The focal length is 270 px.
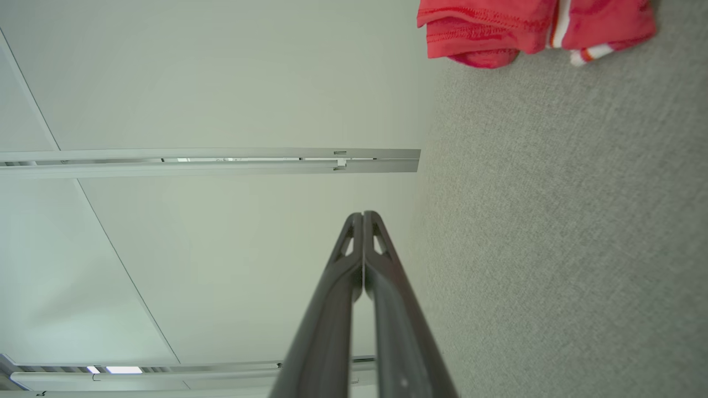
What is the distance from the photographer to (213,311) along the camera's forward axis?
111.6cm

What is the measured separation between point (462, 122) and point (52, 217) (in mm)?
1165

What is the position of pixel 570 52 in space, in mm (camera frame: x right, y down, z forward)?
(118, -81, 144)

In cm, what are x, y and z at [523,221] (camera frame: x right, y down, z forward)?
(11.6, 1.5, 18.5)

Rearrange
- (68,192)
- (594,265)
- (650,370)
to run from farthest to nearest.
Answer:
1. (68,192)
2. (594,265)
3. (650,370)

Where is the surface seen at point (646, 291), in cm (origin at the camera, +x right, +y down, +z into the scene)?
(12.6, 3.9, 11.2)

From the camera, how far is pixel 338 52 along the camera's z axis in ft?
2.127

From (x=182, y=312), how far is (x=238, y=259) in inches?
15.94

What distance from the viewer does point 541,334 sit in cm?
17.0

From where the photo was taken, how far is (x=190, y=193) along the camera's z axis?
0.822 meters

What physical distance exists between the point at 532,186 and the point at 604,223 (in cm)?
5.0

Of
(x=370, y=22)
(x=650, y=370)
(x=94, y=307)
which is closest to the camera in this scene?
(x=650, y=370)

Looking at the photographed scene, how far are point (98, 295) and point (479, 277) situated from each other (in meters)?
1.364

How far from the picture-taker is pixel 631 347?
0.118m

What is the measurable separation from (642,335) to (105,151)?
104.4 cm

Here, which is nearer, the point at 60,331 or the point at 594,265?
the point at 594,265

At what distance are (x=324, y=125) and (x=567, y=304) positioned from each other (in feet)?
2.216

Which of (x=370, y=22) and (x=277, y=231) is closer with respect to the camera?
(x=370, y=22)

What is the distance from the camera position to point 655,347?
4.26 inches

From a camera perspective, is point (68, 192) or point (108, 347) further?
point (108, 347)

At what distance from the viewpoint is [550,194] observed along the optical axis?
16.1cm

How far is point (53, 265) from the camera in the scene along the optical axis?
34.53 inches

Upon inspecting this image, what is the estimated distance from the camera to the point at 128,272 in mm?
969
